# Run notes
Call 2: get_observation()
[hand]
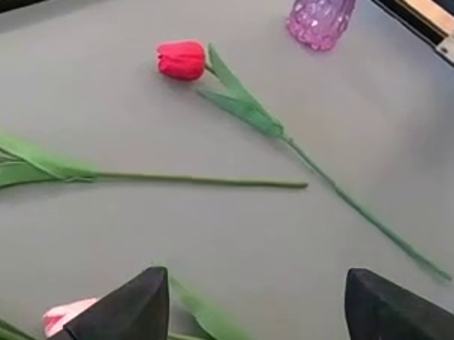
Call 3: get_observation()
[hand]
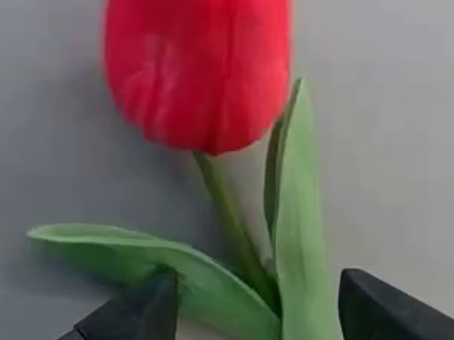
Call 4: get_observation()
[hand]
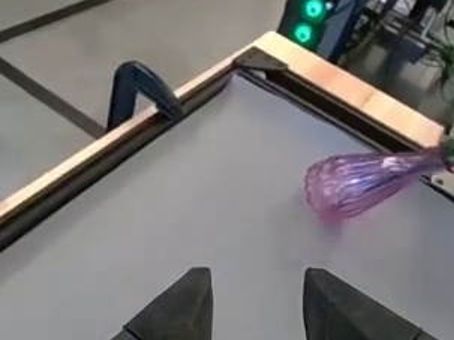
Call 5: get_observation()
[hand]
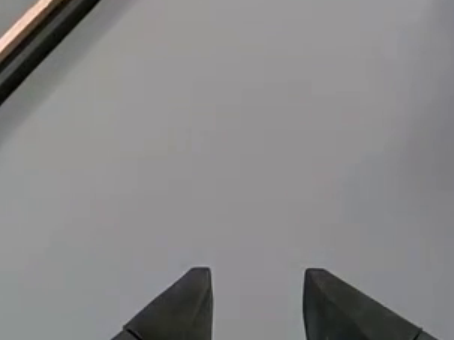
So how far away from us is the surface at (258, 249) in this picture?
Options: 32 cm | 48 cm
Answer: 32 cm
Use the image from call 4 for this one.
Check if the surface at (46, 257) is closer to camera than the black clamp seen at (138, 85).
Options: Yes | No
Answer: Yes
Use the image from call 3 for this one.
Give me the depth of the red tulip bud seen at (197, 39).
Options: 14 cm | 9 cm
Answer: 9 cm
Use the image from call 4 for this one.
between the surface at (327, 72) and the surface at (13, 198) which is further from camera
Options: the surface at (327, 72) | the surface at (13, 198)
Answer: the surface at (327, 72)
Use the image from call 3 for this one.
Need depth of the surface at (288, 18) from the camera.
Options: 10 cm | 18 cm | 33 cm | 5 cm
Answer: 10 cm
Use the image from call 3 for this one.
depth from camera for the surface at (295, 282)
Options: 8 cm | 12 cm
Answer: 12 cm
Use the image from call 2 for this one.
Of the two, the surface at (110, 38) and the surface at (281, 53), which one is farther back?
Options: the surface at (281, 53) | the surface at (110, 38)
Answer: the surface at (281, 53)
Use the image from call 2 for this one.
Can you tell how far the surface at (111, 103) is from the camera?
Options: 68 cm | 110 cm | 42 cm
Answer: 42 cm
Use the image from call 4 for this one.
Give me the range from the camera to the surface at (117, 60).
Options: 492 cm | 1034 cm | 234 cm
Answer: 234 cm
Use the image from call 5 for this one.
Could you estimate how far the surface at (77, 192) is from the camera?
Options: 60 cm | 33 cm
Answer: 33 cm
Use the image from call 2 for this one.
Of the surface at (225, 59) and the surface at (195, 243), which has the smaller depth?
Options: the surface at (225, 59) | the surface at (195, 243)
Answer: the surface at (195, 243)
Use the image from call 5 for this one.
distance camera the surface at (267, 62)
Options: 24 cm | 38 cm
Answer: 38 cm
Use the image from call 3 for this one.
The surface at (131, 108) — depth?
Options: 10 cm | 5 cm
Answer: 10 cm
